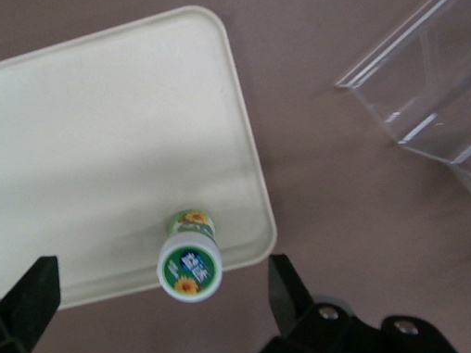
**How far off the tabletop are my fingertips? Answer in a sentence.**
The drop is 0.215 m.

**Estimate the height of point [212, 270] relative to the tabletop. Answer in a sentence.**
It's 0.097 m up.

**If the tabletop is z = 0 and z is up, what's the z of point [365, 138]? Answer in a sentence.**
It's 0.000 m up.

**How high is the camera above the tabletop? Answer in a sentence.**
It's 0.362 m up.

